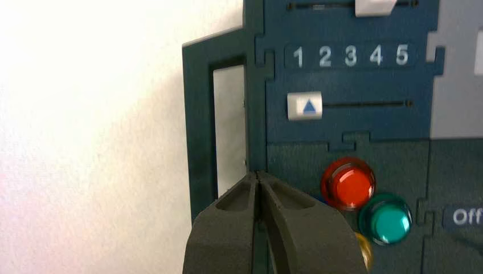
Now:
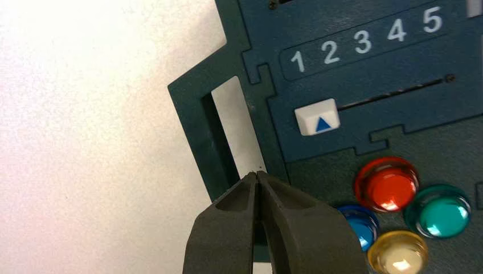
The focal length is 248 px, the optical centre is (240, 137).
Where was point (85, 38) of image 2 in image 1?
[65, 111]
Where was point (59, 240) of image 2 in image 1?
out of view
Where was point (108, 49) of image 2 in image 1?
[85, 122]
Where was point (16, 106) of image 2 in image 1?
out of view
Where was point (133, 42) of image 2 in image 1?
[110, 118]
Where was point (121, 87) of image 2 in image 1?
[93, 156]
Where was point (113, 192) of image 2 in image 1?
[67, 258]
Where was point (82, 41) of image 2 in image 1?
[62, 113]
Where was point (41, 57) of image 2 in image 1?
[18, 124]
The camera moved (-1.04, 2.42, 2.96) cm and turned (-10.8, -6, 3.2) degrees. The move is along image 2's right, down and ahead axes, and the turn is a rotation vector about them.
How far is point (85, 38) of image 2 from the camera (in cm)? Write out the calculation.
Match in image 1: (65, 111)
Lens distortion: small
Without the rotation = (65, 111) rotated by (10.8, 6, -3.2) degrees = (94, 75)
Parallax in y = 75 - 38 = 37 px
Pixels from centre = 75 - 137 = -62 px
Depth = (focal length · move down - pixels from centre · move ahead) / parallax = (248 · 2.42 - (-62) · 2.96) / 37 = (600.16 - (-183.52)) / 37 = 783.68 / 37 = 21.2 cm
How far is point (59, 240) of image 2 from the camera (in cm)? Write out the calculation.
Match in image 1: out of view, so can't triangulate
Depth ≈ 27.8 cm
